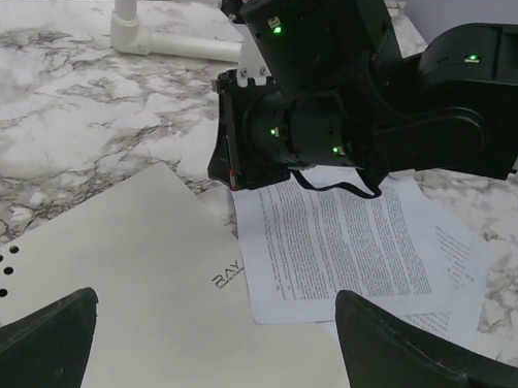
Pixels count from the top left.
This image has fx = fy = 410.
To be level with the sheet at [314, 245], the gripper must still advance 24cm.
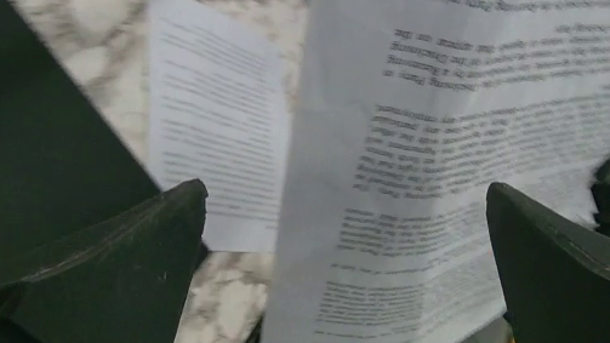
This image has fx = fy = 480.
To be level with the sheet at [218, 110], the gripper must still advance 28cm.
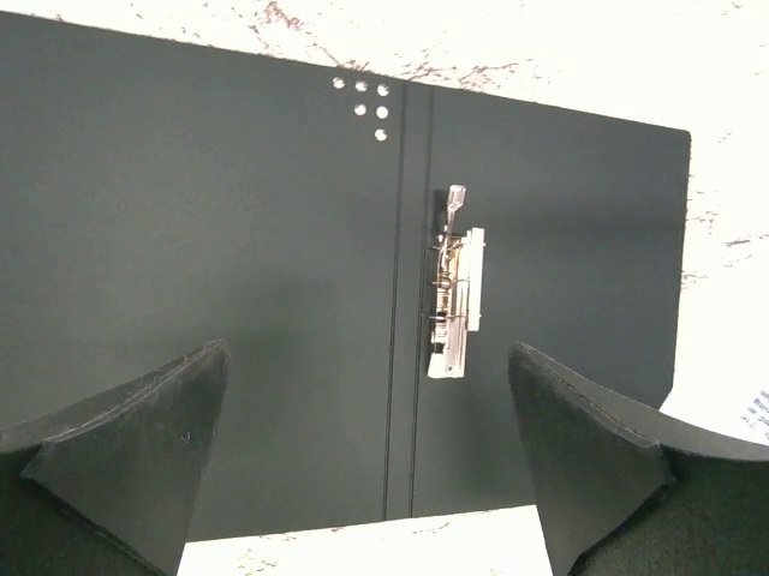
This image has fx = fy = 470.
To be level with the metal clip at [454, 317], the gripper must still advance 12cm.
